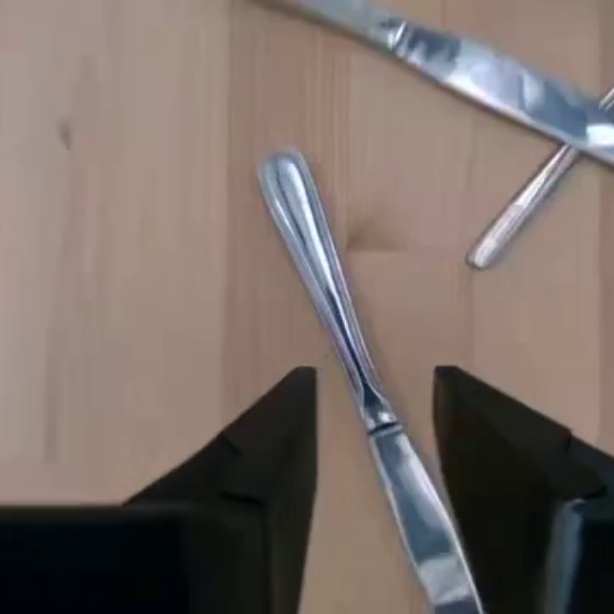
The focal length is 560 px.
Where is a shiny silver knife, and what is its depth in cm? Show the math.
Pixel: (474, 70)
Edge pixels: (453, 91), (475, 43)
Apparent span = sqrt((475 - 453)**2 + (91 - 43)**2) = 53 px
Actual span ~ 2.0 cm
Depth = focal length * actual span / apparent span = 560 * 2.0 / 53 = 21.1 cm
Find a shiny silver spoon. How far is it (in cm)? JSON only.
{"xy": [509, 222], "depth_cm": 20.5}
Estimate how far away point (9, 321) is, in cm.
21.3
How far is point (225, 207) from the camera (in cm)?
21.1
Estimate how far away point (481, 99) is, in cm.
20.4
